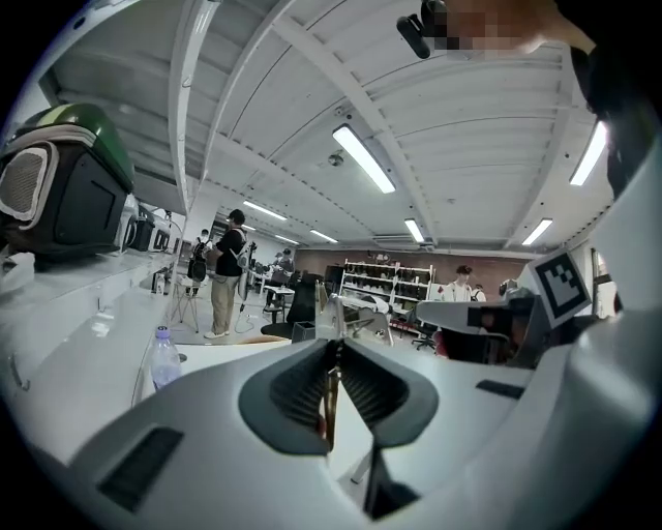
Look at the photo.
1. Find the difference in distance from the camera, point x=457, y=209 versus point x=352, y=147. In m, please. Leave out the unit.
1.00
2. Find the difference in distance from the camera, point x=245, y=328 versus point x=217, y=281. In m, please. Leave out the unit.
0.50
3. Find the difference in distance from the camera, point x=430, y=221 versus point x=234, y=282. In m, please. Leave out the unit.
1.13
